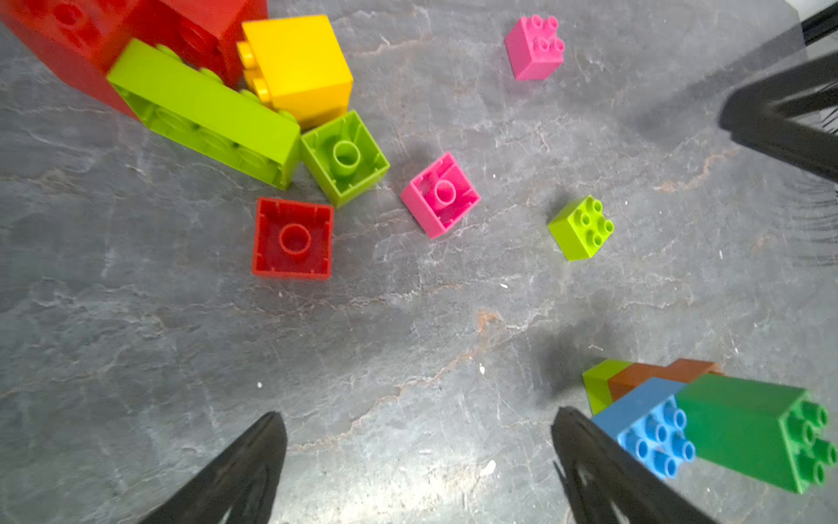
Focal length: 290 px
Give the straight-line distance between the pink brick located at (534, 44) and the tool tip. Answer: 241mm
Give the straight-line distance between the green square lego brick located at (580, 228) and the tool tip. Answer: 171mm
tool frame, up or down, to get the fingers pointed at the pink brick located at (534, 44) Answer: up
